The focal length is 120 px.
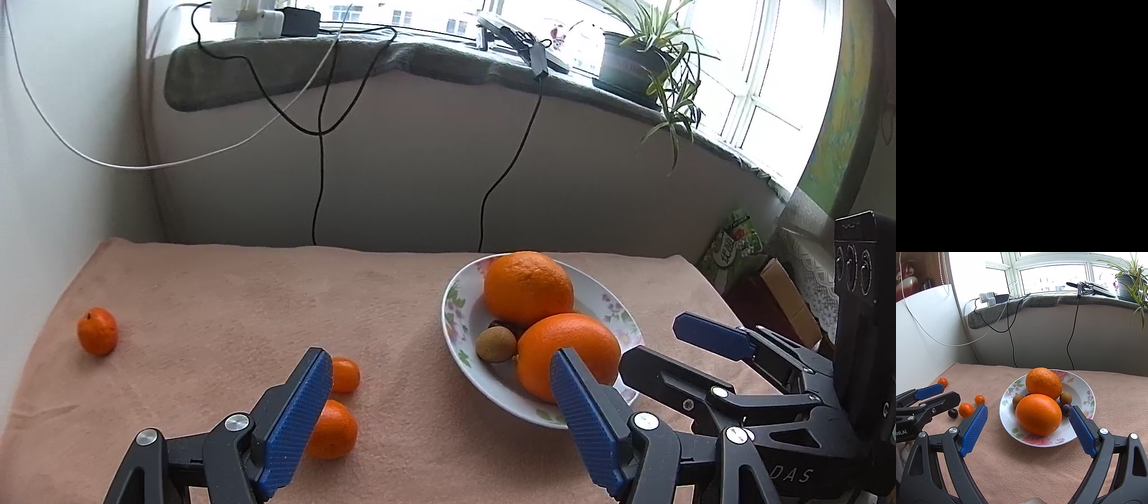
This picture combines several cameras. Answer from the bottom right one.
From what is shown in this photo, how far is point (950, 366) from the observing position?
1.593ft

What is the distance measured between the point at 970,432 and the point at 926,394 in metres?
0.15

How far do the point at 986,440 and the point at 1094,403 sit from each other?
0.21 m

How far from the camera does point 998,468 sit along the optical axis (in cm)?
15.1

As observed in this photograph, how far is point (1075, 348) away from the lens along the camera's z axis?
393 mm

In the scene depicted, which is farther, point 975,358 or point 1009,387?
point 975,358

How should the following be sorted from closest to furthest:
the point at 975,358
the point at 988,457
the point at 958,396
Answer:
the point at 958,396 → the point at 988,457 → the point at 975,358

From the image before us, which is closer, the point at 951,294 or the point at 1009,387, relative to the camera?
the point at 1009,387

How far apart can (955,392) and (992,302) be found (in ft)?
1.50

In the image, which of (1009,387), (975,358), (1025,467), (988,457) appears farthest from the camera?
(975,358)

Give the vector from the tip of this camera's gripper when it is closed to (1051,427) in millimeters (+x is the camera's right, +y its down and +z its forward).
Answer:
(34, 38, 25)

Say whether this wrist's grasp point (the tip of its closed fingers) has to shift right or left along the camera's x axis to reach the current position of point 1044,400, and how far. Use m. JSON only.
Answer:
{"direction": "right", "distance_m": 0.026}

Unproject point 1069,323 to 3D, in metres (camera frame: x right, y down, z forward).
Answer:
(0.157, -0.181, 0.347)

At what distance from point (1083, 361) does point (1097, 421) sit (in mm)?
289

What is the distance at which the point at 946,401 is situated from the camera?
11.4cm

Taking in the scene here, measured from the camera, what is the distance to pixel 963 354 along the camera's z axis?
1.831 feet

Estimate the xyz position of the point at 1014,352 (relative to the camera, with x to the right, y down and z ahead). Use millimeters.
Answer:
(-32, -111, 502)

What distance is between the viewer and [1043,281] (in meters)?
0.86

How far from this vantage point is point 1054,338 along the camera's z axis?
40.0 centimetres

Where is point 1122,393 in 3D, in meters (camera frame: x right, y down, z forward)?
(0.230, 0.038, 0.202)

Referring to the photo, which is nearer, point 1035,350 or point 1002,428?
point 1002,428

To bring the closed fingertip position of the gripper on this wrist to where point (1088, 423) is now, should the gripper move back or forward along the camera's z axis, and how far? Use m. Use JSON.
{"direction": "back", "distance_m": 0.052}

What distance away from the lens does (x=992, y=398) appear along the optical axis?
287 mm

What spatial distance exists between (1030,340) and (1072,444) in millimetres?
380

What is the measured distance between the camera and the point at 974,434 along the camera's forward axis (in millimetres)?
82

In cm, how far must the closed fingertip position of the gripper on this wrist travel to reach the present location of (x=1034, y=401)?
4.2

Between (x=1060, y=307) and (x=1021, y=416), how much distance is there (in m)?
0.35
